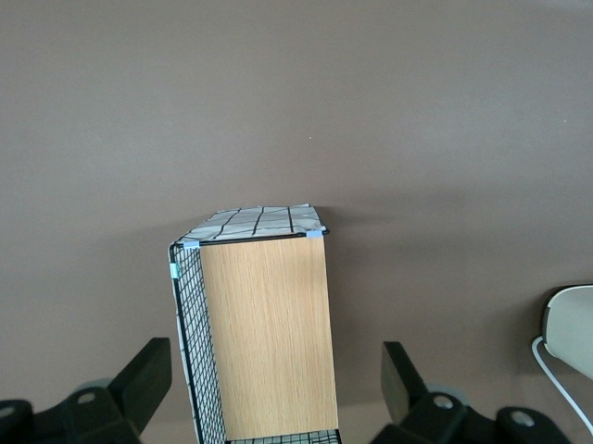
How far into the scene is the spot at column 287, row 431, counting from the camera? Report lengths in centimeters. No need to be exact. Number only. 45
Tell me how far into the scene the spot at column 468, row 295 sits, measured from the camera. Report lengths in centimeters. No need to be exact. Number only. 61
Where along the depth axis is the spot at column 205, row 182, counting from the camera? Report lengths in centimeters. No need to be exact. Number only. 56
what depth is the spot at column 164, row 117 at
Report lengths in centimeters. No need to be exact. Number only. 55
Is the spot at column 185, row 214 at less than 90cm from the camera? Yep
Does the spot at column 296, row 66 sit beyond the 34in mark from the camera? Nope
